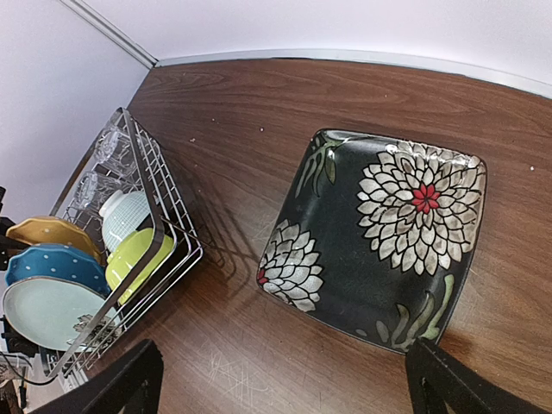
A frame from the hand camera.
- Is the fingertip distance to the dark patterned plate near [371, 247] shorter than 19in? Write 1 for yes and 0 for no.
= 1
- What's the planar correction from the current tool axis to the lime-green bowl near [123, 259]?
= left 7.1in, down 3.5in
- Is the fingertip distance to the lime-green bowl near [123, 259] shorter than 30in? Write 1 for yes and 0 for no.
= 1
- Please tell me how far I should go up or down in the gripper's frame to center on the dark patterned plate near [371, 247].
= down 2.3in
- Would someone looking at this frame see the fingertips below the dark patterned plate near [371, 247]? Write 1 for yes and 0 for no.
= 1
